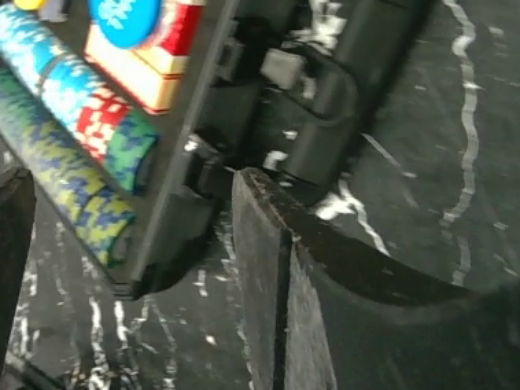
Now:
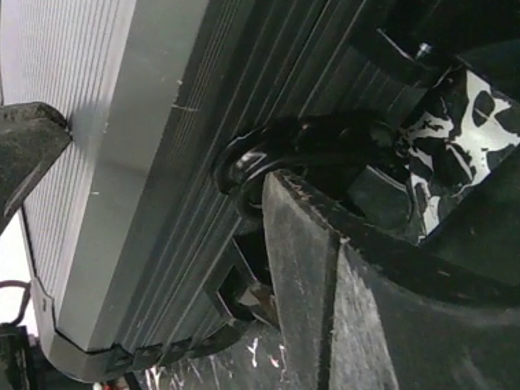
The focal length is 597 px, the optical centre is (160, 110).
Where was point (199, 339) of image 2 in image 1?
[163, 265]
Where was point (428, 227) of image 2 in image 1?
[310, 99]
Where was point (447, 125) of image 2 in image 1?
[307, 32]
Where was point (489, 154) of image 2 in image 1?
[333, 36]
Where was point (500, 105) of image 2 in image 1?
[332, 6]
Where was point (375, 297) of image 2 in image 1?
on the gripper
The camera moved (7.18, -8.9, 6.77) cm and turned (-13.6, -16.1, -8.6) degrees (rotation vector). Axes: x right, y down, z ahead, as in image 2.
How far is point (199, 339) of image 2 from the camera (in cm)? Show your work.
Same point in image 1: (163, 265)
Lens distortion: small
Corrected for the turn = (163, 265) rotated by (13.6, 16.1, 8.6) degrees = (320, 134)
Disparity in y = 134 - 339 = -205 px
Pixels from centre = 134 - 110 = 24 px
Depth = (focal length * move down - pixels from centre * move ahead) / disparity = (597 * (-8.9) - 24 * 6.77) / (-205) = (-5313.3 - 162.48) / (-205) = -5475.78 / (-205) = 26.7 cm
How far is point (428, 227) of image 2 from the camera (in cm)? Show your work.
Same point in image 1: (310, 99)
Lens distortion: small
Corrected for the turn = (310, 99) rotated by (13.6, 16.1, 8.6) degrees = (527, -16)
Disparity in y = -16 - 227 = -243 px
Pixels from centre = -16 - 110 = -126 px
Depth = (focal length * move down - pixels from centre * move ahead) / disparity = (597 * (-8.9) - (-126) * 6.77) / (-243) = (-5313.3 - (-853.02)) / (-243) = -4460.28 / (-243) = 18.4 cm
